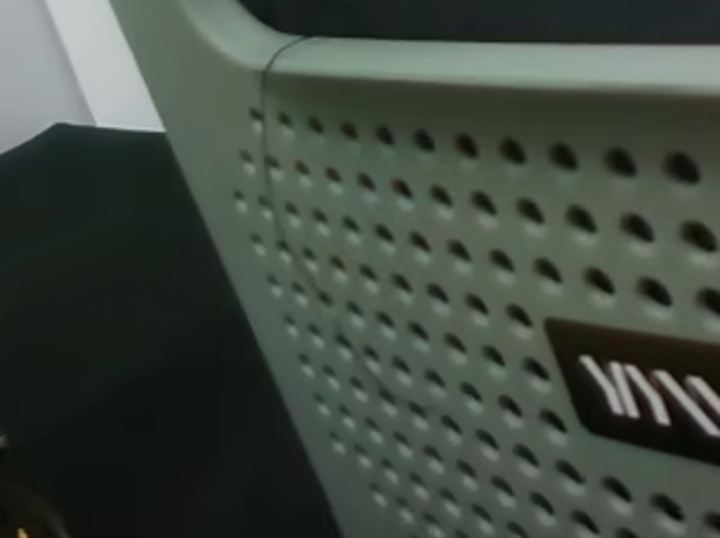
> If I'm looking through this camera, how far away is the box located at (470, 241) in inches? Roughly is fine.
9
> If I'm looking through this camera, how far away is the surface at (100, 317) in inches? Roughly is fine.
24
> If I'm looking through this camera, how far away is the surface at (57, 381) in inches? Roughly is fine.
22
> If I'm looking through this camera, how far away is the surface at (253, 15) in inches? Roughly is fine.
10
